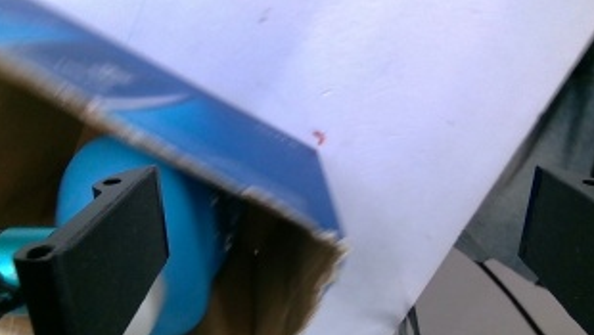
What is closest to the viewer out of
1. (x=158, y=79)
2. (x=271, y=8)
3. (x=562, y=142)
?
(x=158, y=79)

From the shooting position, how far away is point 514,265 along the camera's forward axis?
45.8 cm

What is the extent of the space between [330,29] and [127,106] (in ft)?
0.582

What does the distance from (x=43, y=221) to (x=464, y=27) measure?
0.992 feet

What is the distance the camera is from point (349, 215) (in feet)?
1.095

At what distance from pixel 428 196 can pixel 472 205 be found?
0.129ft

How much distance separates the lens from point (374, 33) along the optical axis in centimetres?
29.9

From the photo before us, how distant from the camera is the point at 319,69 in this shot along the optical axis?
0.303 m

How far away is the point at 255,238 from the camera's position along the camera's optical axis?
1.055 feet

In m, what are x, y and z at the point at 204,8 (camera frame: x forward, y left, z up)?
(0.289, 0.064, 0.109)

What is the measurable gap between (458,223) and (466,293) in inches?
33.93

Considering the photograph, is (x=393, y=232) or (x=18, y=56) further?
(x=393, y=232)

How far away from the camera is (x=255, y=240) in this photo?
32.2 centimetres

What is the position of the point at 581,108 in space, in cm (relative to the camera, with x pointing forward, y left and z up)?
(42.9, -30.0, 6.3)

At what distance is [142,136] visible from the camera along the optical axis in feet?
0.464

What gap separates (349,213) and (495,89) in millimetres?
147

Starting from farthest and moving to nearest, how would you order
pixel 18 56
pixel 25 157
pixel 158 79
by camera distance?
pixel 158 79, pixel 25 157, pixel 18 56

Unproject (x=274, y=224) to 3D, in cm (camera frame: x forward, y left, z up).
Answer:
(31.4, 1.6, -4.3)

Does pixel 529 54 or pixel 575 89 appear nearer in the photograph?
pixel 529 54

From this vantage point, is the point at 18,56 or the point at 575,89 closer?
the point at 18,56

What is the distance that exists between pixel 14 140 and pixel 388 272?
279 mm

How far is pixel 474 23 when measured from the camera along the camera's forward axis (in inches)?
11.83

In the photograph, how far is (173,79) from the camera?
279 mm
